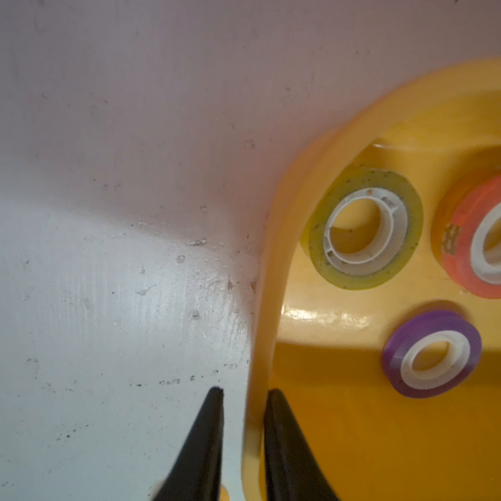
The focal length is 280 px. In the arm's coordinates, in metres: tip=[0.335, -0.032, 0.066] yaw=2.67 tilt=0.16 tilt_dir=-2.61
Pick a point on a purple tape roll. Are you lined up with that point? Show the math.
Purple tape roll: pixel (434, 326)
Going straight down, the gripper lands at: (241, 405)
Offset right in the image ≈ 0.109 m
Offset up in the image ≈ -0.009 m, after correcting for the viewing angle (in raw pixels, the point is above the landing spot)
Image right, in the arm's axes = (cos(yaw), sin(yaw)) = (cos(2.67), sin(2.67)) = (-0.891, 0.454)
Image up, in the arm's axes = (-sin(yaw), cos(yaw)) = (-0.454, -0.891)
Move = offset right · image right + offset up · image up = 0.109 · (-0.891, 0.454) + (-0.009) · (-0.454, -0.891) = (-0.093, 0.058) m
Goal = tip + move = (0.335, -0.032) + (-0.093, 0.058) = (0.242, 0.026) m
Distance to move = √((-0.093)² + 0.058²) = 0.110 m
Lined up (within 0.02 m)? 0.110 ≥ 0.02, so no
